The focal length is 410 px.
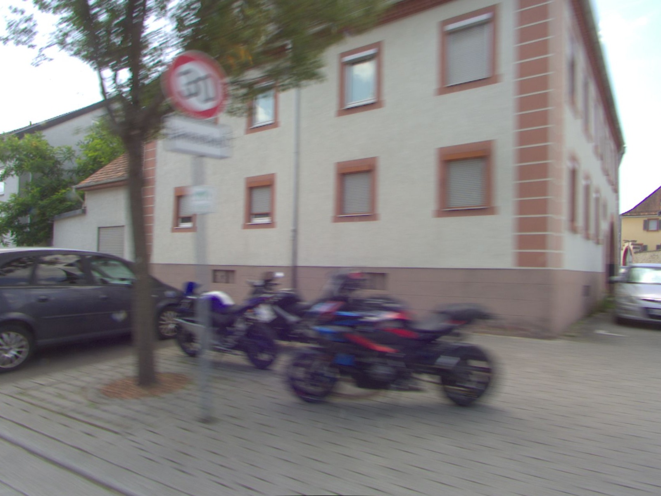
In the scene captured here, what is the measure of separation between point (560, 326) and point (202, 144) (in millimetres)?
7389

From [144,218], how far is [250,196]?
277 inches

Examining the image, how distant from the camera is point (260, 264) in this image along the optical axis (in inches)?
447

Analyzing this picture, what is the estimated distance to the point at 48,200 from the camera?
18.3 meters

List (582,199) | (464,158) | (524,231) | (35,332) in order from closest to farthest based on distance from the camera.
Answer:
1. (35,332)
2. (524,231)
3. (464,158)
4. (582,199)

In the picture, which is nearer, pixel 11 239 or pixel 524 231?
pixel 524 231

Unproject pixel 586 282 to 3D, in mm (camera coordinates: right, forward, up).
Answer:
(6659, 10687, -867)

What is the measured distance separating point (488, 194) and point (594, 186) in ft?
19.1

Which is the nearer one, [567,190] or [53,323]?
[53,323]

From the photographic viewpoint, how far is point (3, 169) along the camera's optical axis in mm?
20766

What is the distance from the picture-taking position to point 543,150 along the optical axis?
780 centimetres

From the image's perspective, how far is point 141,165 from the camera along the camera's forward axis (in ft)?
15.8

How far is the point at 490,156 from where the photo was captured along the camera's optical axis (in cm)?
830

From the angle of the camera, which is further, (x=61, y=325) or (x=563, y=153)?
(x=563, y=153)

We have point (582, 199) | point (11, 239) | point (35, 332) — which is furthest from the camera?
point (11, 239)

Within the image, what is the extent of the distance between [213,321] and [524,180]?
627cm

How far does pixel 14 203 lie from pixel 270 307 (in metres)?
17.0

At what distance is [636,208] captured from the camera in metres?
59.7

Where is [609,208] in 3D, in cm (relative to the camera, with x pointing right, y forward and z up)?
(1070, 1579, 146)

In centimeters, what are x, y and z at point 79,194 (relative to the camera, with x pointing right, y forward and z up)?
(-1109, 1776, 226)

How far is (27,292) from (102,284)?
1.08 m

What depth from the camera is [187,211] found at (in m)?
13.3

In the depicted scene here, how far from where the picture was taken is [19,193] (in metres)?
19.6
